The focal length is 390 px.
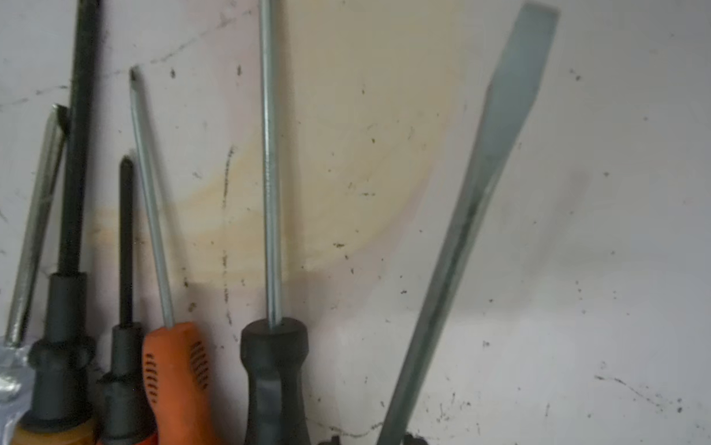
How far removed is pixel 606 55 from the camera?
12.9 cm

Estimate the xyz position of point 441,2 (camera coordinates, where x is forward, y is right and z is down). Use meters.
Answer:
(0.125, 0.027, -0.065)

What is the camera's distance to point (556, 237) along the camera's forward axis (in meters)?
0.133

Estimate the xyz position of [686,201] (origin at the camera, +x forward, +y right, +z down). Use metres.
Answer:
(0.134, 0.118, -0.007)

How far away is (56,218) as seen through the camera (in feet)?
0.409

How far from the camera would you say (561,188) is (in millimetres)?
132

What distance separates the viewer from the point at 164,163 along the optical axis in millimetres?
126

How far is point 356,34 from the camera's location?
0.125 m

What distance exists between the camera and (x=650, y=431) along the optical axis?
14.1 cm

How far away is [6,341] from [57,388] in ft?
0.078

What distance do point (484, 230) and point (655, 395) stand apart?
91 mm

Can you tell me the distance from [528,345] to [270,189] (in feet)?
0.341

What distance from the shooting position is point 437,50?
12.7cm

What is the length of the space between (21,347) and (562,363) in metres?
0.182

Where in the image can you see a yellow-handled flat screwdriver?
[466,219]
